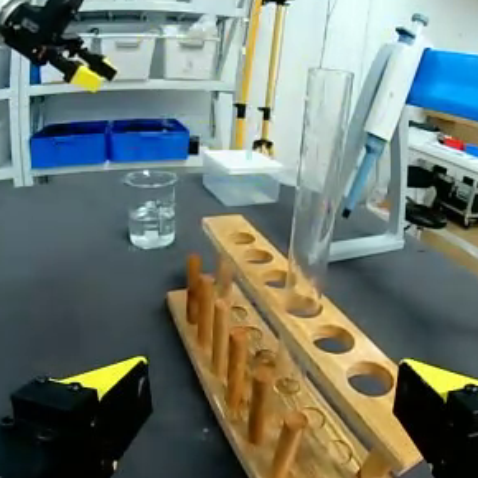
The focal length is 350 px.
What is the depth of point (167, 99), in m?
2.100
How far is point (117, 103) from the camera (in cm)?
196.7
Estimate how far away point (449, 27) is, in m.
2.822
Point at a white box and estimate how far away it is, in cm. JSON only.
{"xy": [190, 58], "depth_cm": 153.2}
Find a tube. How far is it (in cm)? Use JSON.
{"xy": [328, 88], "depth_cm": 13.9}
